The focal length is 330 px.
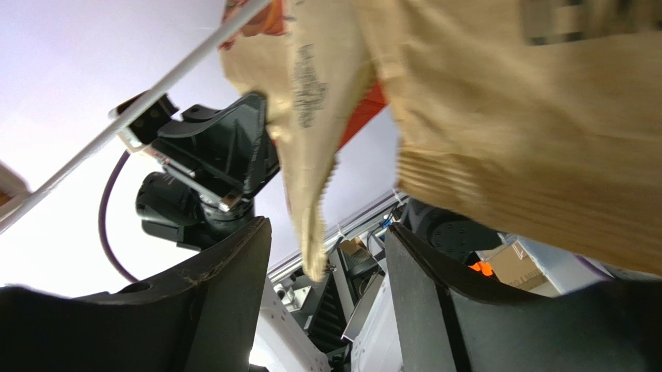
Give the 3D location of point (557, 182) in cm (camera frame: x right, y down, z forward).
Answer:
(5.8, -0.1, 8.2)

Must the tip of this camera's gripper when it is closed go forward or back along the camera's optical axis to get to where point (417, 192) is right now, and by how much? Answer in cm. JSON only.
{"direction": "back", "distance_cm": 4.5}

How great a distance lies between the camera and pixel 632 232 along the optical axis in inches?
2.84

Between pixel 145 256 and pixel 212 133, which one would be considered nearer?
pixel 212 133

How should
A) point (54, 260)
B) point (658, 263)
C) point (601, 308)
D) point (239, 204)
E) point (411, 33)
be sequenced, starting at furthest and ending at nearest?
point (54, 260)
point (239, 204)
point (411, 33)
point (658, 263)
point (601, 308)

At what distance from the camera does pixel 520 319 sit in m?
0.046

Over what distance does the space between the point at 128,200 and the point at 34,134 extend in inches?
6.65

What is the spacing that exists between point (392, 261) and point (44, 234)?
29.28 inches

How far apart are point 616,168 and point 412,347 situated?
0.069m

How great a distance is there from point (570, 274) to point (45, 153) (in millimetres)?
841

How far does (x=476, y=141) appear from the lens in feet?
0.308

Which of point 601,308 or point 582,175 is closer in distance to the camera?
point 601,308

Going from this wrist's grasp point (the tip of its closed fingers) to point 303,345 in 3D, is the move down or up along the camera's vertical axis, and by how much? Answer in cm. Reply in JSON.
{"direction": "down", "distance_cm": 19.4}

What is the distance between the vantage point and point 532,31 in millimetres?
74

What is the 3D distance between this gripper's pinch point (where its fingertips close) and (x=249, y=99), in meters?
0.131

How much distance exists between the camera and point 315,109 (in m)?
0.137

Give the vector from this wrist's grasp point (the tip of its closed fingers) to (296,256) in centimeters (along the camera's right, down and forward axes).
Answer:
(-7.5, 16.4, 69.4)

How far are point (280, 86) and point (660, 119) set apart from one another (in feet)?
0.650

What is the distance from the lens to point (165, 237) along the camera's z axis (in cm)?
37.1

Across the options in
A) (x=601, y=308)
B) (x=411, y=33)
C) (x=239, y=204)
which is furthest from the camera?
(x=239, y=204)

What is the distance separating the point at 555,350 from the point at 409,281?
6.0 centimetres

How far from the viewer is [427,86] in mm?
98

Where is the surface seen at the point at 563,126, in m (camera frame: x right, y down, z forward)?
(0.055, -0.014, 0.077)

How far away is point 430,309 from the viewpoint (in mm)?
80

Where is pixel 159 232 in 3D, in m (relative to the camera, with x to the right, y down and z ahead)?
(-0.186, 0.053, 0.369)

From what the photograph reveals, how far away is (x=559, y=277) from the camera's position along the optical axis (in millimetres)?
590

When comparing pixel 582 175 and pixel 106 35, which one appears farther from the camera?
pixel 106 35
